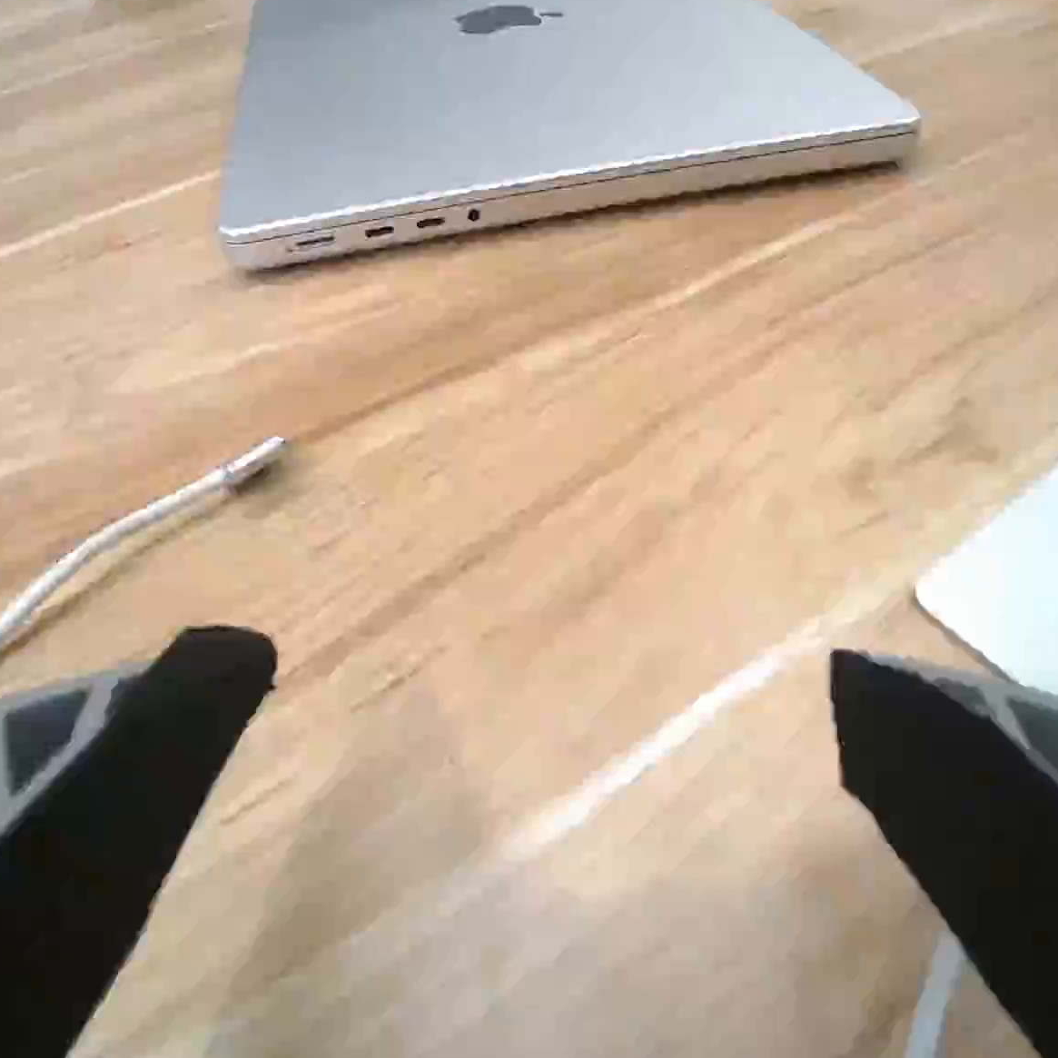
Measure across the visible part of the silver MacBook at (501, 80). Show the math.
True size ~ 21.6 cm
Endpoints: (234, 127), (800, 29)
Size in pixels = sqrt((800 - 234)**2 + (127 - 29)**2) = 574 px
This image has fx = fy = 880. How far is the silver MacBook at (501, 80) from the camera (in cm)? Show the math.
Depth = focal length * true size / size in pixels = 880 * 21.6 / 574 = 33.1 cm
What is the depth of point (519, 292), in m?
0.241
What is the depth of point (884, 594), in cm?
15.8
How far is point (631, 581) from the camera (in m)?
0.165
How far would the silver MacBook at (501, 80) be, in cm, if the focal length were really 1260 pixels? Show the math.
Depth = focal length * true size / size in pixels = 1260 * 21.6 / 574 = 47.4 cm
